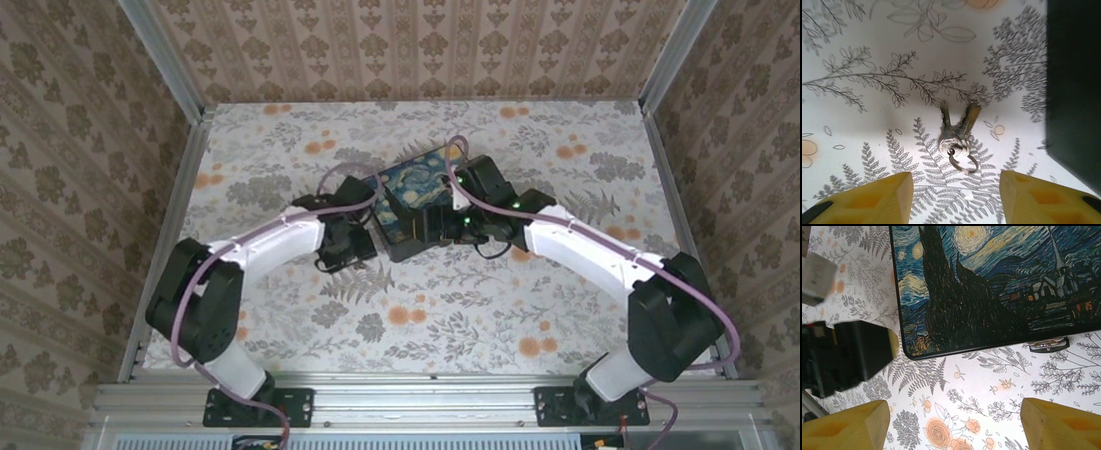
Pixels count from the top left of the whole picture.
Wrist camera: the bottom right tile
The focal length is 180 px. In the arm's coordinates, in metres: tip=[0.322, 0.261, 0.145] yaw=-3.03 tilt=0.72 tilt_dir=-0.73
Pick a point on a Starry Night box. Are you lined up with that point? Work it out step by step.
Starry Night box: at (989, 286)
Going straight down, the gripper lands at: (1012, 375)
Gap right in the picture ≈ 0.005 m (measured in the arm's xy plane; from this camera angle, the point appears left of the landing spot)
Gap up in the picture ≈ 0.076 m
Picture right, in the arm's axes = (cos(yaw), sin(yaw)) = (cos(-3.03), sin(-3.03)) = (-0.994, -0.111)
Picture up, in the arm's axes = (-sin(yaw), cos(yaw)) = (0.111, -0.994)
Move = gap right × picture right + gap up × picture up = 0.005 × (-0.994, -0.111) + 0.076 × (0.111, -0.994) = (0.003, -0.076) m
Goal = tip + move = (0.322, 0.261) + (0.003, -0.076) = (0.325, 0.185) m
Distance to move = √(0.003² + (-0.076)²) = 0.076 m
Lined up (within 0.02 m)? 0.076 ≥ 0.02, so no
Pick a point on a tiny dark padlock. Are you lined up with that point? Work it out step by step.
Tiny dark padlock: at (1049, 344)
Going straight down, the gripper lands at: (1012, 375)
Gap right in the picture ≈ 0.041 m
Gap up in the picture ≈ 0.033 m
Picture right, in the arm's axes = (cos(yaw), sin(yaw)) = (cos(-3.03), sin(-3.03)) = (-0.994, -0.111)
Picture up, in the arm's axes = (-sin(yaw), cos(yaw)) = (0.111, -0.994)
Move = gap right × picture right + gap up × picture up = 0.041 × (-0.994, -0.111) + 0.033 × (0.111, -0.994) = (-0.037, -0.037) m
Goal = tip + move = (0.322, 0.261) + (-0.037, -0.037) = (0.285, 0.224) m
Distance to move = √((-0.037)² + (-0.037)²) = 0.052 m
Lined up (within 0.02 m)? 0.052 ≥ 0.02, so no
